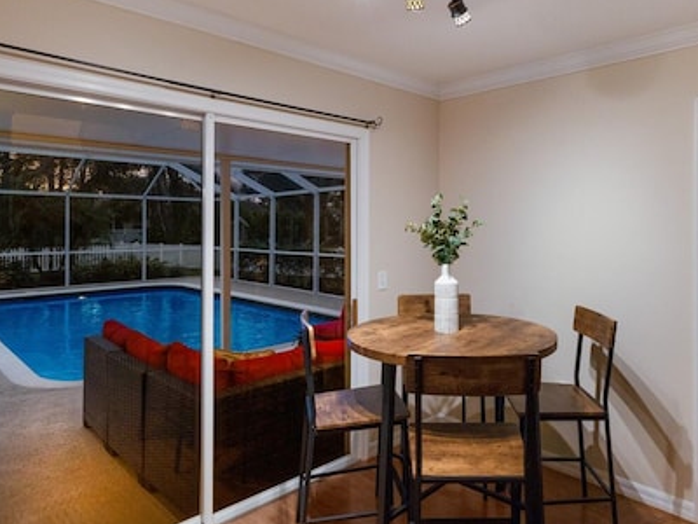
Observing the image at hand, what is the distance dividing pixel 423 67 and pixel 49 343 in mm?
2480

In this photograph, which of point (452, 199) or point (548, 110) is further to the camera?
point (452, 199)

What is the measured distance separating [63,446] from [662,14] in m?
3.43

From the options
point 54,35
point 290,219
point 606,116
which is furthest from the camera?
point 290,219

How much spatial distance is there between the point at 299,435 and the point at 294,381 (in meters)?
0.32

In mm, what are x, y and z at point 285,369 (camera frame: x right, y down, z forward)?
(-336, 602, 3048)

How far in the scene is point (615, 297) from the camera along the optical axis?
2702mm

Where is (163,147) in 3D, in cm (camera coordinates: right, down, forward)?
(-87, -56, 260)

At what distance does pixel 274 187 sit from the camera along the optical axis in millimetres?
3125

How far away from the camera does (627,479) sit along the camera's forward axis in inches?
107

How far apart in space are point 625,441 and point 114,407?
8.80ft

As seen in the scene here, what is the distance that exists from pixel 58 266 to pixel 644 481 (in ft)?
10.0

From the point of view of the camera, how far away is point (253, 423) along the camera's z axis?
9.68 feet

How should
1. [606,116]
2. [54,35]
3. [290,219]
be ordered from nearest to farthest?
[54,35] < [606,116] < [290,219]

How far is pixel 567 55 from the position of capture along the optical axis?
275 centimetres

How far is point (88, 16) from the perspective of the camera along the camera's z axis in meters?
2.24

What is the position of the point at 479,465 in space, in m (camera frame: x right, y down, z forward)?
(0.50, 0.76, 1.91)

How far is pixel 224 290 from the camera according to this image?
2849 millimetres

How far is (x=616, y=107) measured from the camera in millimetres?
2613

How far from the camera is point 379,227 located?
331 cm

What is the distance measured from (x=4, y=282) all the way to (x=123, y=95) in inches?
34.9

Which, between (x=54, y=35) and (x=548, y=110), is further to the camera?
(x=548, y=110)
